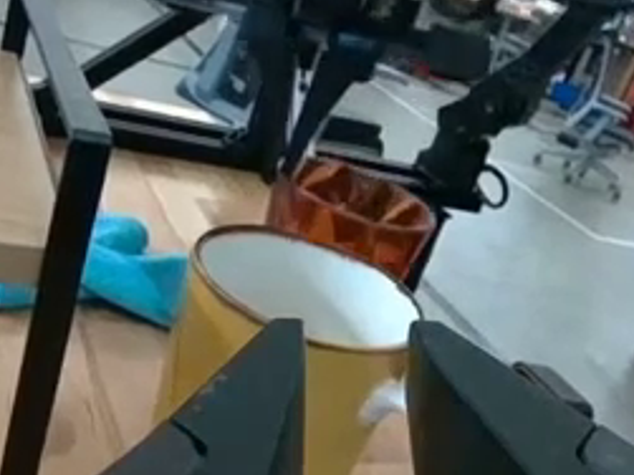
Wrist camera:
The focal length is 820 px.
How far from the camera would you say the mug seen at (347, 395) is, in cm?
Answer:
about 29.4 centimeters
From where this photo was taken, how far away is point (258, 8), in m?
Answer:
about 0.450 meters
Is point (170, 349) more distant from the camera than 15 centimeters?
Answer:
yep
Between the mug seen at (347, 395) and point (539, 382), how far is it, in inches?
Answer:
about 8.2 inches
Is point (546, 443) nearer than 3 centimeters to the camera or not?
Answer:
nope
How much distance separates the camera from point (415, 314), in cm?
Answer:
about 32.9 centimeters
